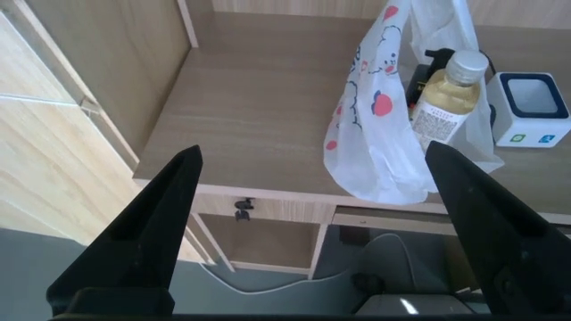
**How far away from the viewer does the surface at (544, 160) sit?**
0.474 m

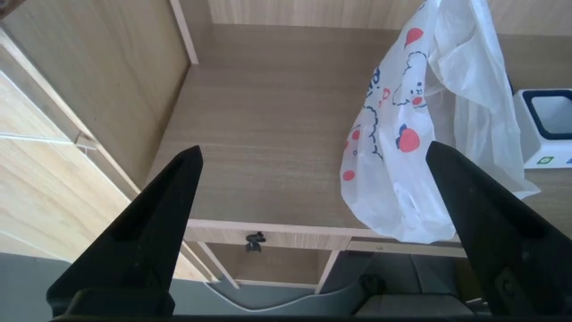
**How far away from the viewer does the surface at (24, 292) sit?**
1.075 m

